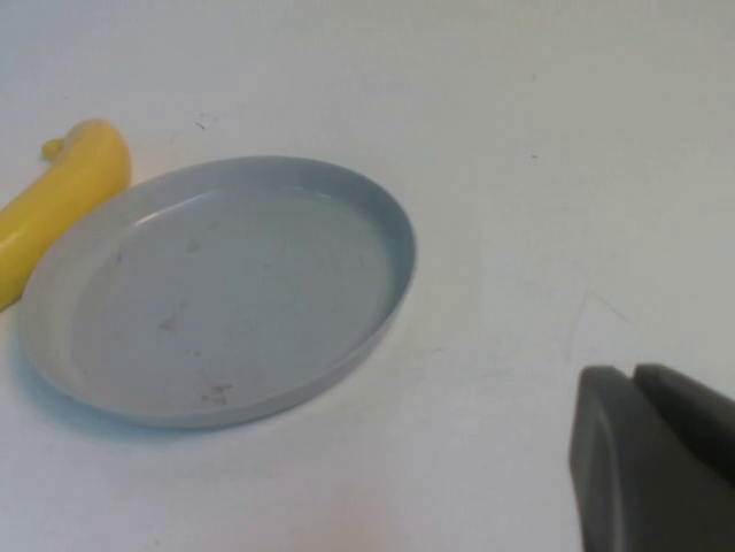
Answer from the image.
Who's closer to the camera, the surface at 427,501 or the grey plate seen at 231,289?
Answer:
surface at 427,501
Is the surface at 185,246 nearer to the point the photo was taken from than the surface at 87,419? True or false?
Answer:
False
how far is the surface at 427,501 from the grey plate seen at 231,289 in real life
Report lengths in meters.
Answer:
0.148
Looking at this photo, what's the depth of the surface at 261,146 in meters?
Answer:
0.441
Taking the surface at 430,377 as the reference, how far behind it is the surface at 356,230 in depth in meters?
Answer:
0.073
